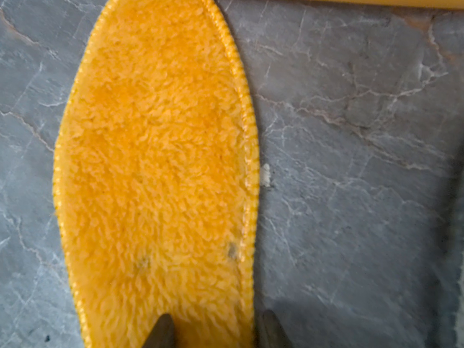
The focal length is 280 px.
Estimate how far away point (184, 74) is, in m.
0.12
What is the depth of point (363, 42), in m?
0.11
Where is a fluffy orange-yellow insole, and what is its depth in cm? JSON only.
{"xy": [158, 165], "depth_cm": 10.9}
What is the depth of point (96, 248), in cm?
10.5
